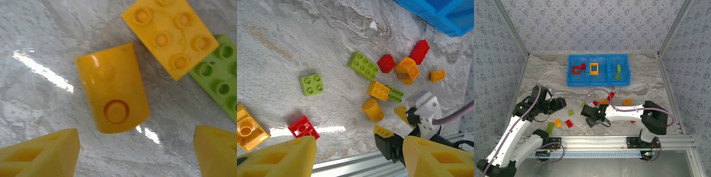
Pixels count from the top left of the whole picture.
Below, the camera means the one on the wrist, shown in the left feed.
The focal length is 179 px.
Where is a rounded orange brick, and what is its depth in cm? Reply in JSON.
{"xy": [113, 90], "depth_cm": 8.9}
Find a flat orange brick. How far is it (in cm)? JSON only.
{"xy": [175, 26], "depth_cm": 9.5}
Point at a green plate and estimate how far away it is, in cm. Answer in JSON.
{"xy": [234, 83], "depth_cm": 11.2}
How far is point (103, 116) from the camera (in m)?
0.092
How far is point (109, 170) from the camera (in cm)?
12.9
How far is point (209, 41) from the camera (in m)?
0.095
